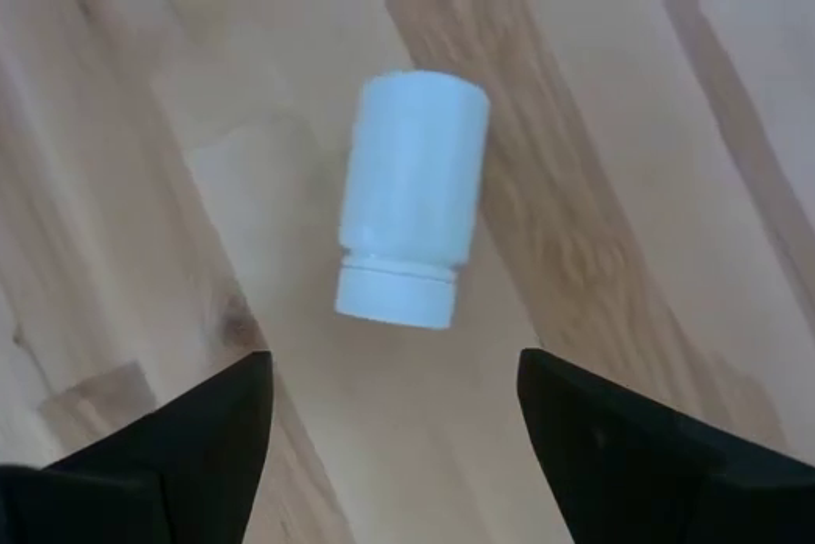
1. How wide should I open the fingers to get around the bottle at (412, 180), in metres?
About 0.038 m
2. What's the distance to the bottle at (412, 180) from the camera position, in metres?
About 0.138 m
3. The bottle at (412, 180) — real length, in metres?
About 0.069 m
